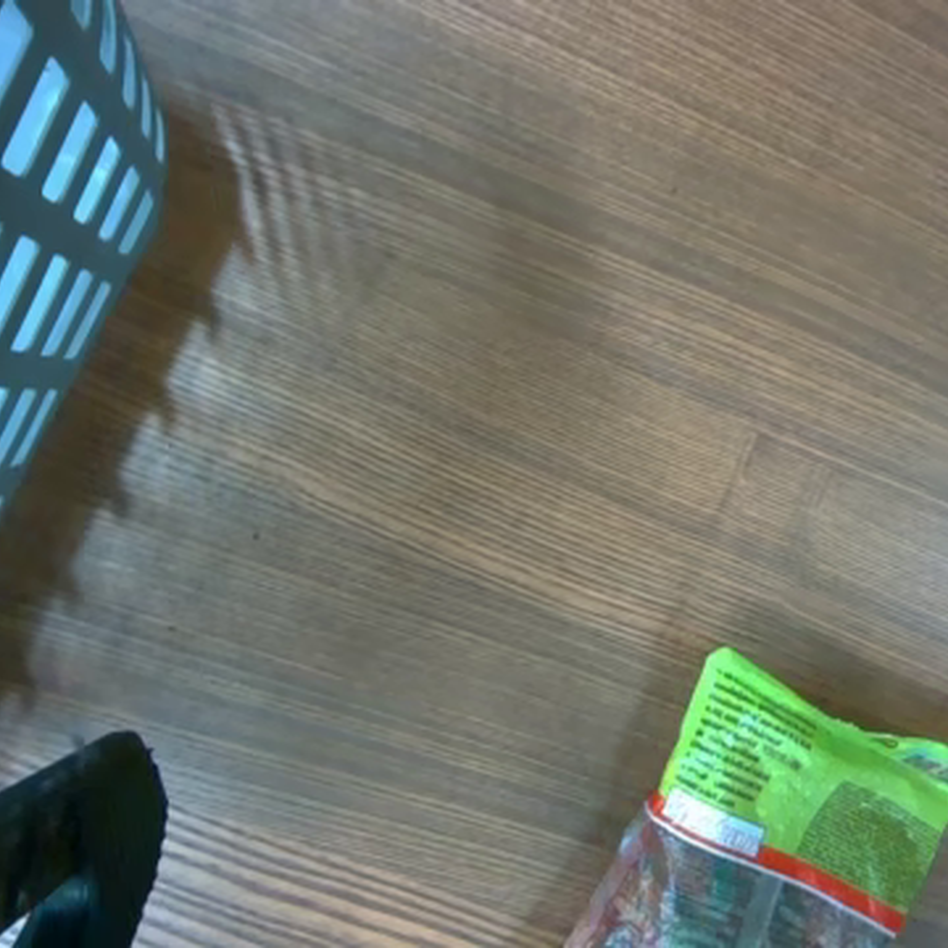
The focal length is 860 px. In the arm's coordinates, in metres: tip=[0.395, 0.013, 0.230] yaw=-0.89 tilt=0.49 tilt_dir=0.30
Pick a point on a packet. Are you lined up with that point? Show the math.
Packet: at (780, 841)
Going straight down, the gripper lands at: (468, 559)
Offset right in the picture ≈ 0.122 m
Offset up in the picture ≈ -0.110 m
Picture right, in the arm's axes = (cos(yaw), sin(yaw)) = (cos(-0.89), sin(-0.89)) = (0.629, -0.777)
Picture up, in the arm's axes = (-sin(yaw), cos(yaw)) = (0.777, 0.629)
Move = offset right × picture right + offset up × picture up = 0.122 × (0.629, -0.777) + (-0.110) × (0.777, 0.629) = (-0.009, -0.164) m
New position = tip + move = (0.395, 0.013) + (-0.009, -0.164) = (0.386, -0.151) m
Distance to move = √((-0.009)² + (-0.164)²) = 0.164 m
Lined up (within 0.02 m)? 0.164 ≥ 0.02, so no
